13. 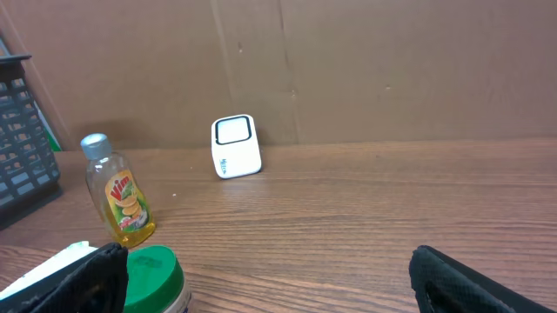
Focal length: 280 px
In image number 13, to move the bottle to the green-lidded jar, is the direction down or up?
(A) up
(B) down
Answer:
B
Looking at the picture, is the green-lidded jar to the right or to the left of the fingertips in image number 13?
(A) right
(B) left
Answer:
B
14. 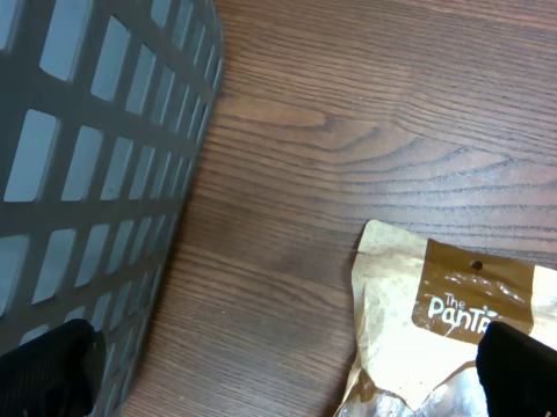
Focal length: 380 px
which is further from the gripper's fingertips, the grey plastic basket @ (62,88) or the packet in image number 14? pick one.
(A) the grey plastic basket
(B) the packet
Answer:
B
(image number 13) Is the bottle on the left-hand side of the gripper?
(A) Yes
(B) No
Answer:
A
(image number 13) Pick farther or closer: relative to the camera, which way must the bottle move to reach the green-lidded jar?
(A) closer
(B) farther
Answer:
A
